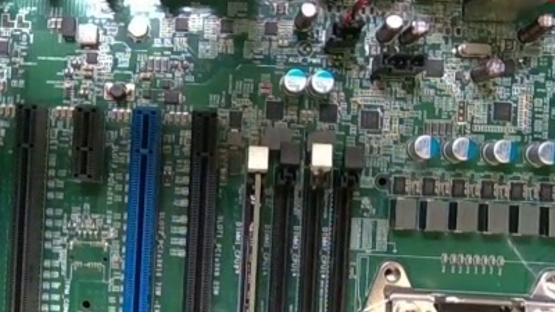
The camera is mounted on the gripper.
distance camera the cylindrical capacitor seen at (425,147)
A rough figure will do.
18 cm
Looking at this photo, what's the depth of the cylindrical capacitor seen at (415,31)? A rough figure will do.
18 cm
